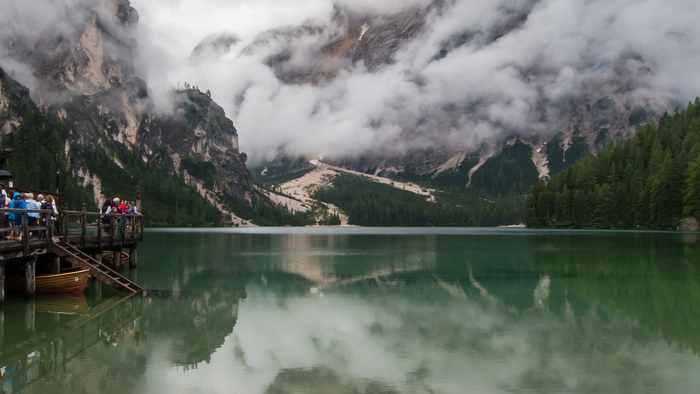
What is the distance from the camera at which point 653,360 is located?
18.3 meters

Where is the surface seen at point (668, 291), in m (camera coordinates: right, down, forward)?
(15.77, 4.79, 33.93)

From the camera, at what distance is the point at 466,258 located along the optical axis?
198 ft

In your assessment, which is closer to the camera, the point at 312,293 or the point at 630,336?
the point at 630,336

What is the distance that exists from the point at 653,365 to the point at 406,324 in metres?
8.36

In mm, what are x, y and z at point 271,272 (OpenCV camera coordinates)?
(-5973, 5598, 45071)

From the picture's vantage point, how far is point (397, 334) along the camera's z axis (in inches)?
845

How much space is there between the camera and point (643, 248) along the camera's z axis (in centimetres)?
7302

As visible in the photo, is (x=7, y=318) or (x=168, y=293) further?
(x=168, y=293)

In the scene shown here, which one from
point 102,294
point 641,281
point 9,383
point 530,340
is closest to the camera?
point 9,383

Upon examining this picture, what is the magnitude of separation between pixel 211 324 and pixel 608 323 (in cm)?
1480

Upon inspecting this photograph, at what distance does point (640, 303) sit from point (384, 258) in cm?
3189

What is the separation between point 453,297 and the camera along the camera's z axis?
104 feet

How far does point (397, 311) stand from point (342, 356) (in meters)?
9.24

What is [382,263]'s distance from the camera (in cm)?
5423

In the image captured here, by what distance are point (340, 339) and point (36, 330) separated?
34.2 ft

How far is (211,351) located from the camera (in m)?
18.3

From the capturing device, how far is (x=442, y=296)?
105 feet

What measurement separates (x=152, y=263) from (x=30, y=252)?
83.4 feet

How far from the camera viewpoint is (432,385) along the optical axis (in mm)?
14827

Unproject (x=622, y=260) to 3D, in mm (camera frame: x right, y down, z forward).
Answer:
(22329, 5300, 55690)

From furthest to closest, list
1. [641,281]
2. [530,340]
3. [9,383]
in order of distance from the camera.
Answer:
[641,281]
[530,340]
[9,383]

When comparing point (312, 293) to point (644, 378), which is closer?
point (644, 378)
